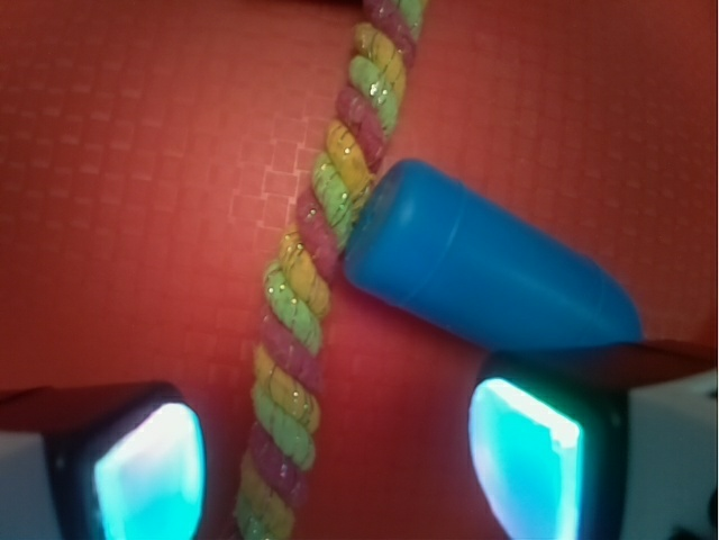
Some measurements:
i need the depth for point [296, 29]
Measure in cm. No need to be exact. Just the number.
11
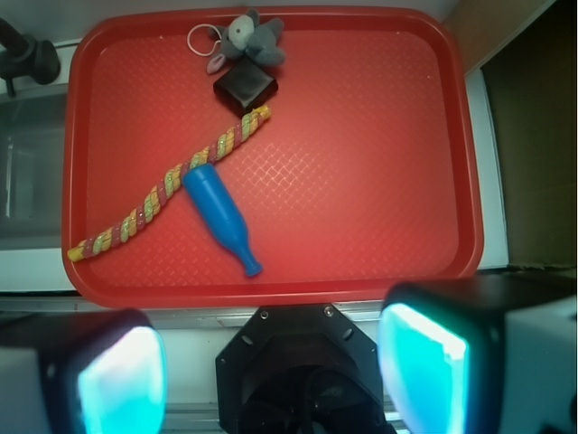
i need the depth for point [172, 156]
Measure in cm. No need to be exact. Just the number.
30
